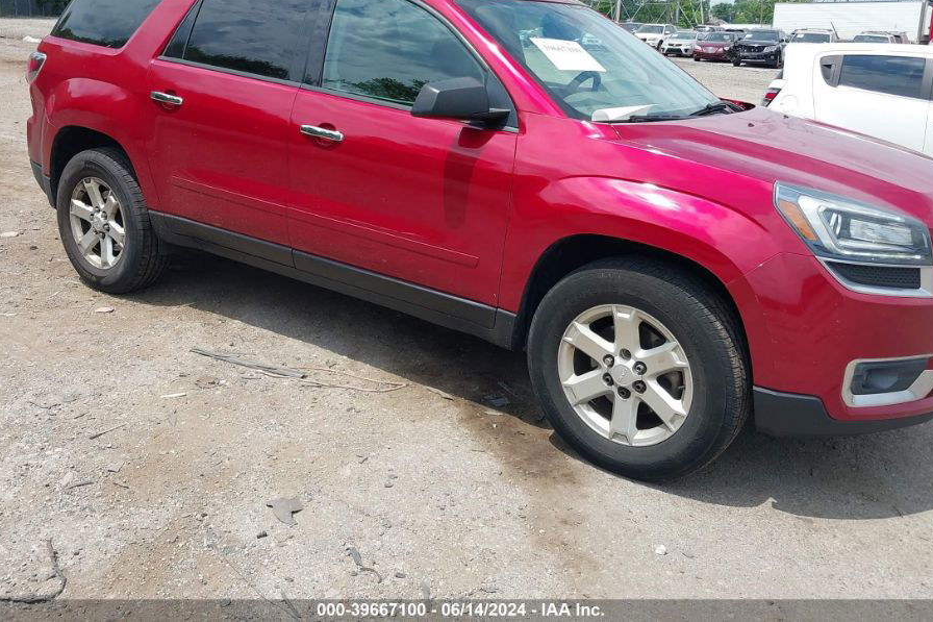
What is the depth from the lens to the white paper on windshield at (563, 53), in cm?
402.7
